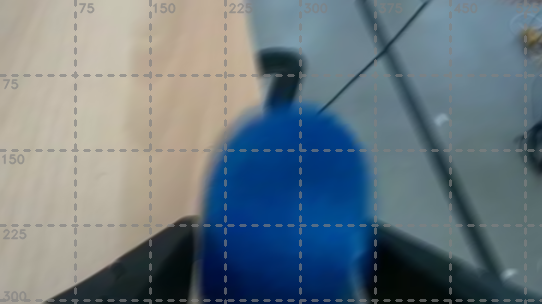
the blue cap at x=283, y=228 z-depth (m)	0.077
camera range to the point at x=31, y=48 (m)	0.220
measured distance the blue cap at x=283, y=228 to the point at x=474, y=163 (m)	1.740
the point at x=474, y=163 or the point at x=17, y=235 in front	point at x=17, y=235
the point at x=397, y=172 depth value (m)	1.489
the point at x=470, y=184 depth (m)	1.523
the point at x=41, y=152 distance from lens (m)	0.178
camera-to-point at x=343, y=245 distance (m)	0.077
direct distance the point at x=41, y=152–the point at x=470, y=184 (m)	1.632
